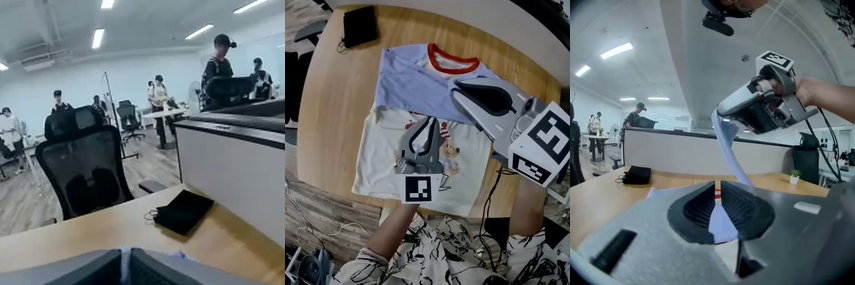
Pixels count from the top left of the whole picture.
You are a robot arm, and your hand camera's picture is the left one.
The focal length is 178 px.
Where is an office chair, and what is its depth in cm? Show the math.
Position in the image: (87, 170)
Edges: (45, 172), (119, 149)
Span in pixels = sqrt((119 - 45)**2 + (172 - 149)**2) = 77 px
Physical span ~ 47.5 cm
Distance from the camera = focal length * physical span / span in pixels = 178 * 47.5 / 77 = 109.8 cm
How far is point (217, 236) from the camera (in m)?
0.424
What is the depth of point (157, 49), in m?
5.337
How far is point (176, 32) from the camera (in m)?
5.166
